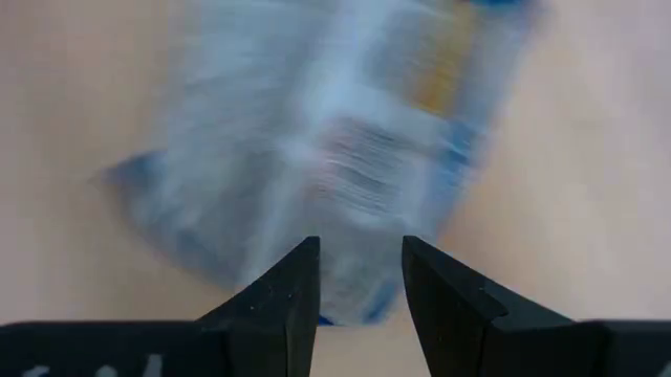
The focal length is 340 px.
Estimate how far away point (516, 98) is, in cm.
16.6
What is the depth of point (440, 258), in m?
0.088
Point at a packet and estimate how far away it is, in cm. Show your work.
Position in the image: (336, 136)
Edge pixels: (185, 54), (465, 180)
Size in pixels = √((465 - 185)² + (180 - 54)²) = 307 px
Actual size ≈ 13.4 cm
Distance from the camera = focal length × actual size / size in pixels = 340 × 13.4 / 307 = 14.8 cm
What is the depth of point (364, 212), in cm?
13.9
